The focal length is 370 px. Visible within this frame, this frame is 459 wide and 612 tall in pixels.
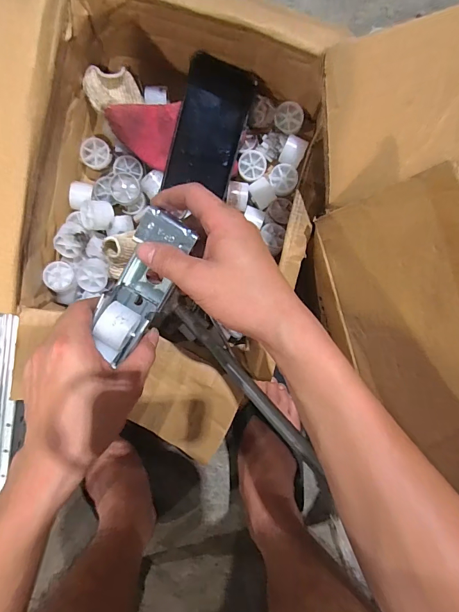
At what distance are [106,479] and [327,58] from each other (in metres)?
0.498

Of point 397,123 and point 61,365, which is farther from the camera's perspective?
point 397,123

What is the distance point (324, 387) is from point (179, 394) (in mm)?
231

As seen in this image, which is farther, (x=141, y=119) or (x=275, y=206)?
(x=275, y=206)

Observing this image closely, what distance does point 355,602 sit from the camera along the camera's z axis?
254 mm

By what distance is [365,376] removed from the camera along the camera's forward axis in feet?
1.166

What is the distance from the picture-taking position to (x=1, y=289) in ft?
1.192

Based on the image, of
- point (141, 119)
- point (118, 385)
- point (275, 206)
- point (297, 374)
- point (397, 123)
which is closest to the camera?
point (297, 374)

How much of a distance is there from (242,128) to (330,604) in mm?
462

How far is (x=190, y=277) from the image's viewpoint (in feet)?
0.819

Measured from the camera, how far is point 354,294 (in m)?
0.341

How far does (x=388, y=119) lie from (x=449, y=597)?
33.5 centimetres

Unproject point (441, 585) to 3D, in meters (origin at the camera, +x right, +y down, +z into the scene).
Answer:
(0.115, 0.152, 0.199)

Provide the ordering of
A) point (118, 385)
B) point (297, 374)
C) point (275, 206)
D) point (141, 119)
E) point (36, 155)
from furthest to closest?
point (275, 206)
point (141, 119)
point (36, 155)
point (118, 385)
point (297, 374)

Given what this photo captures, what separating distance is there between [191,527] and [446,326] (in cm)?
46.8

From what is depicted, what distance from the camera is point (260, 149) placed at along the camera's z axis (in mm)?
451

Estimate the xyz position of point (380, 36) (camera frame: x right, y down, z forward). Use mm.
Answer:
(111, -199, 270)

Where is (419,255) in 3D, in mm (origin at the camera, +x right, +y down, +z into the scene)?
(145, -38, 280)

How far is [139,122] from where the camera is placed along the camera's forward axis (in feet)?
1.316

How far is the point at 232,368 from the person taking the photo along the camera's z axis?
1.295ft

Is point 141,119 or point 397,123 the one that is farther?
point 141,119

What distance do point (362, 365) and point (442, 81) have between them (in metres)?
0.256

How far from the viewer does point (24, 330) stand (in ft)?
1.223
